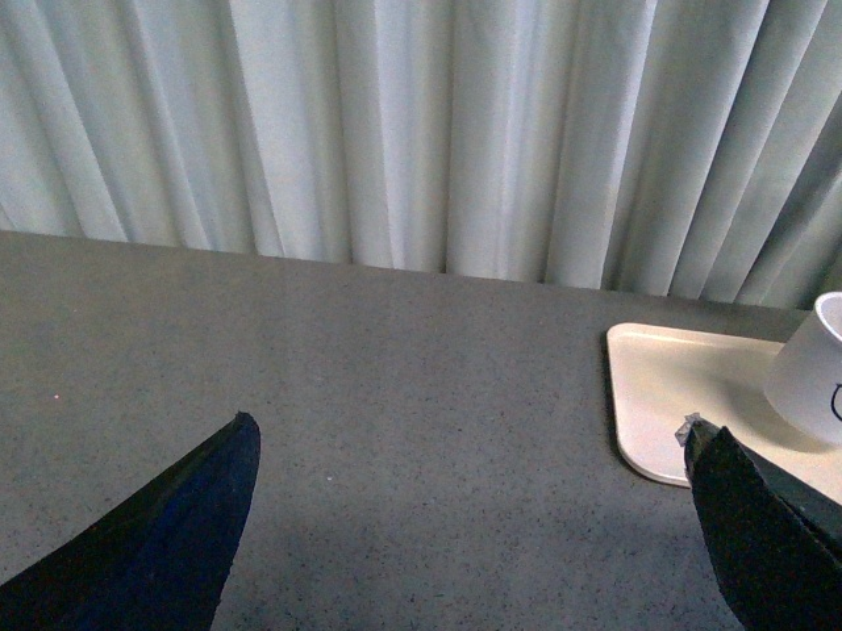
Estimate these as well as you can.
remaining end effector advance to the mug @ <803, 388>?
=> about 23.8 centimeters
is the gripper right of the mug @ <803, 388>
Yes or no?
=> no
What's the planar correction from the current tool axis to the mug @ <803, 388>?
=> right: 28.1 centimeters, down: 17.0 centimeters
